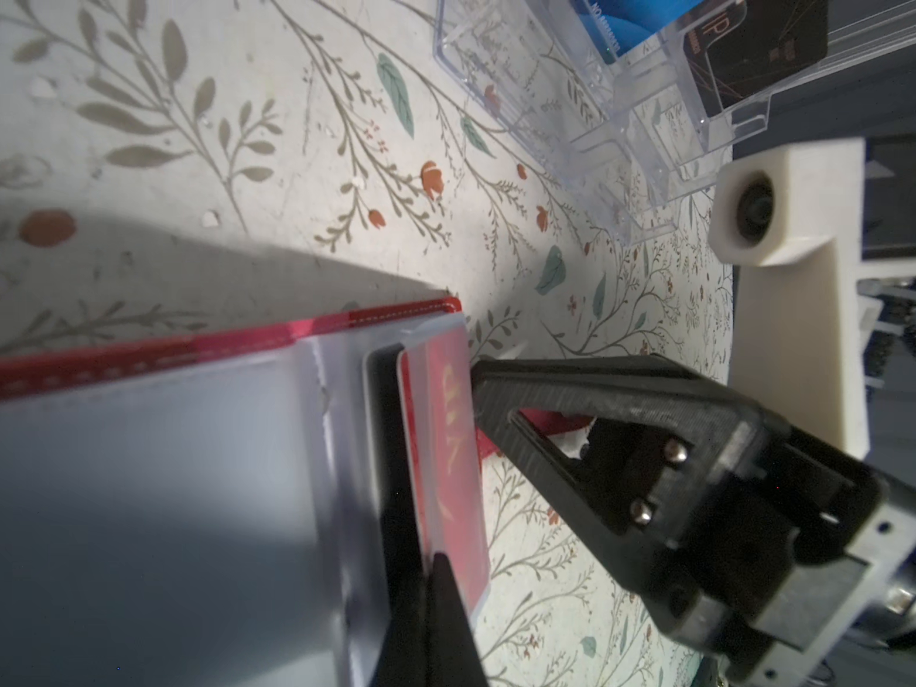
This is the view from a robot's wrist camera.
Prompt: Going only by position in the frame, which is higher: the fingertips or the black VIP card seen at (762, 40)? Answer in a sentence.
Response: The black VIP card seen at (762, 40) is higher in the frame.

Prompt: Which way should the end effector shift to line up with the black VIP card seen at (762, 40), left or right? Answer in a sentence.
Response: With respect to the fingers, the black VIP card seen at (762, 40) is located on the right.

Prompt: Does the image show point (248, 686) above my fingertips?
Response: No.

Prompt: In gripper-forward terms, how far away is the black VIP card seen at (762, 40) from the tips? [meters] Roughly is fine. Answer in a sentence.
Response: The gripper's remaining advance to be level with the black VIP card seen at (762, 40) is 0.17 m.

